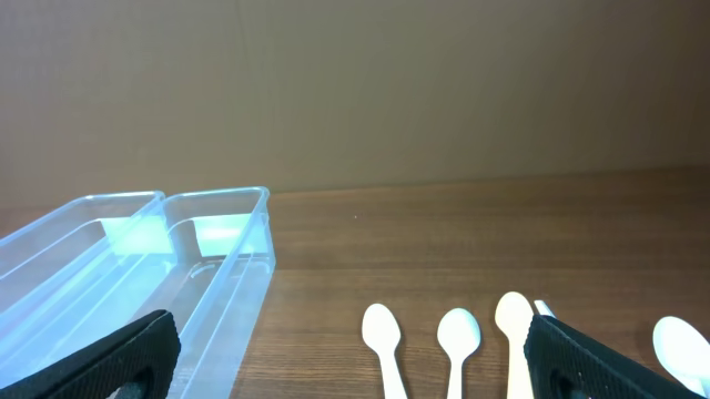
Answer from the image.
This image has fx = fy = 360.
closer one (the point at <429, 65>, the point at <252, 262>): the point at <252, 262>
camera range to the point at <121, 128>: 63cm
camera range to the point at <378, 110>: 57cm
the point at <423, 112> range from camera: 57cm
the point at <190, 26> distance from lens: 54cm
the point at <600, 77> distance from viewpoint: 52cm
